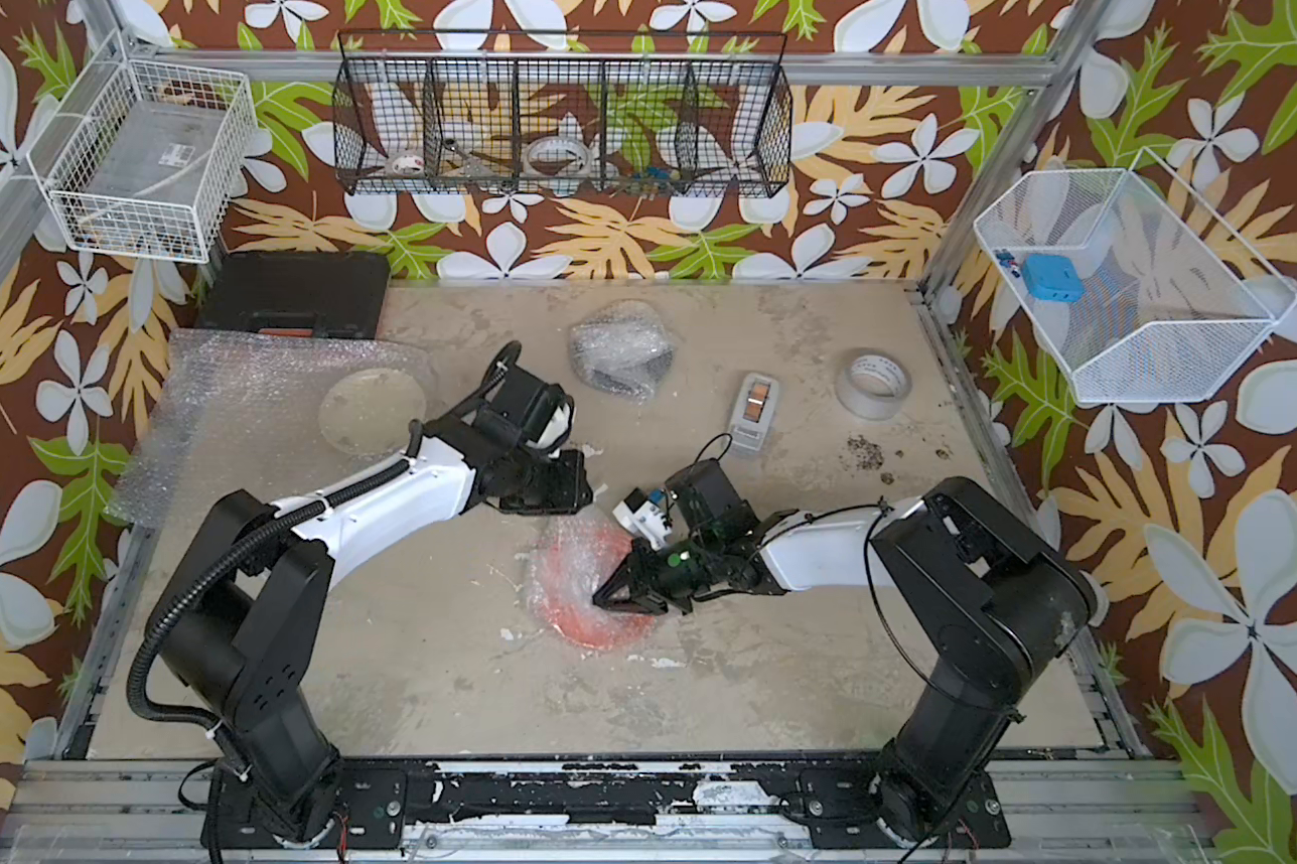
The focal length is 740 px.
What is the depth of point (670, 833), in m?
0.743
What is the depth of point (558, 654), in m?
0.859
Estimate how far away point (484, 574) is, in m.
0.917
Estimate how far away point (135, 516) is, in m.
0.950
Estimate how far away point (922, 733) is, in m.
0.741
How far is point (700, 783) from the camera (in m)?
0.775
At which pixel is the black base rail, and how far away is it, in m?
(535, 803), 0.765 m
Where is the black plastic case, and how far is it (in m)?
(316, 293), 1.210 m
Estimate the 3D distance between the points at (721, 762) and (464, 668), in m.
0.298
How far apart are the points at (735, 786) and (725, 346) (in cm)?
59.8
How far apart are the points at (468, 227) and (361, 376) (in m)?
0.295
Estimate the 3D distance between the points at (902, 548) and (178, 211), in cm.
74.4
